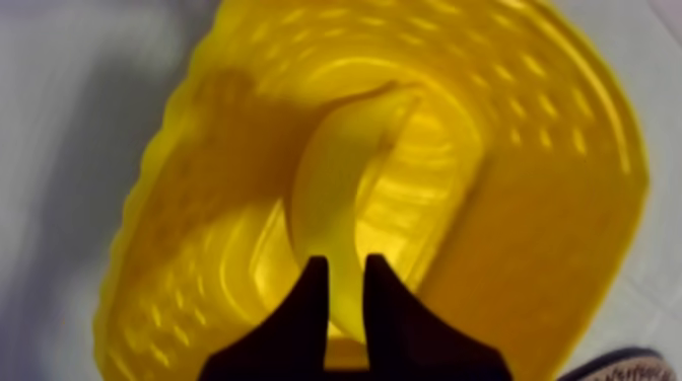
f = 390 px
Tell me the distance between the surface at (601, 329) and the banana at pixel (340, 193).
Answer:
26.4 centimeters
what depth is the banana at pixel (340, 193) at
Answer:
21.8 centimeters
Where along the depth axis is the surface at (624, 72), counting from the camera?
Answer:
24.0 centimeters
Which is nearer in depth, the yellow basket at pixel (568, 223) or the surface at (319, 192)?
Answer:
the yellow basket at pixel (568, 223)
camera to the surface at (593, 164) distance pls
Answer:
16.5 centimeters
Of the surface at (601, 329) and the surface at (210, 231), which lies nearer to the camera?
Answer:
the surface at (210, 231)
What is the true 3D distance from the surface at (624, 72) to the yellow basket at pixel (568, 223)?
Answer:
17.0 centimeters
